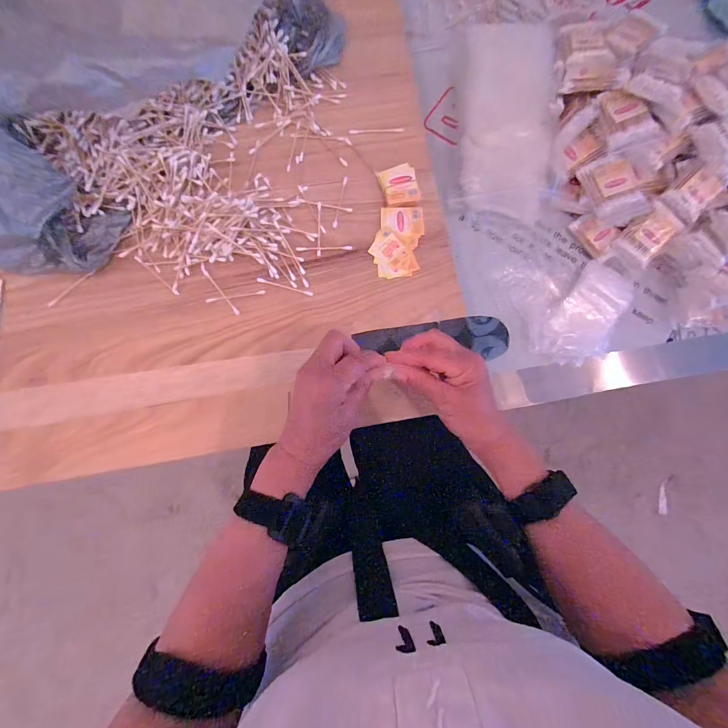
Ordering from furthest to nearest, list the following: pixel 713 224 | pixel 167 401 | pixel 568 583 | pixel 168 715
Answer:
pixel 713 224 > pixel 167 401 > pixel 568 583 > pixel 168 715

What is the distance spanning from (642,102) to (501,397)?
41.1 centimetres

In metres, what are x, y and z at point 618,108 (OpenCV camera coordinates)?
(0.325, -0.327, 0.421)

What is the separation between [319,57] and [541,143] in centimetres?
32.3

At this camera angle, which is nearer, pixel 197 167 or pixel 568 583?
pixel 568 583

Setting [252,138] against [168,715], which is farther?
[252,138]

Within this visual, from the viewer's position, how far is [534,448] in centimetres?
30.9

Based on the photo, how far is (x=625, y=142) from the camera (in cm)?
43.1

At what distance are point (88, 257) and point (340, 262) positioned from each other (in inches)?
11.92

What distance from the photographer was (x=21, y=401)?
382 mm

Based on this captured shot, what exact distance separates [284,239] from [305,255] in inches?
1.29

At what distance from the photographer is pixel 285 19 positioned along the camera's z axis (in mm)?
419

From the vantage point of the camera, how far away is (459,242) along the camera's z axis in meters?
0.491

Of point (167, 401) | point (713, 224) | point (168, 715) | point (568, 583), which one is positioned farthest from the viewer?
point (713, 224)

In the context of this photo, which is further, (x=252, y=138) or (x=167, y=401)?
(x=252, y=138)

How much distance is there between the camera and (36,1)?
0.370 metres

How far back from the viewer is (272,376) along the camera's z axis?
41.1 centimetres

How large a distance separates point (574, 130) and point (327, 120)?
0.333 m

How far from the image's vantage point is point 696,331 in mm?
479

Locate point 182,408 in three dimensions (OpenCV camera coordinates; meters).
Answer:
(-0.214, 0.052, 0.389)

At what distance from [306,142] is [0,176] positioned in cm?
32.8

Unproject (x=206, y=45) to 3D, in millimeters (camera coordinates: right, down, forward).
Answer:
(-196, -396, 410)

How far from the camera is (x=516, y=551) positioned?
289mm
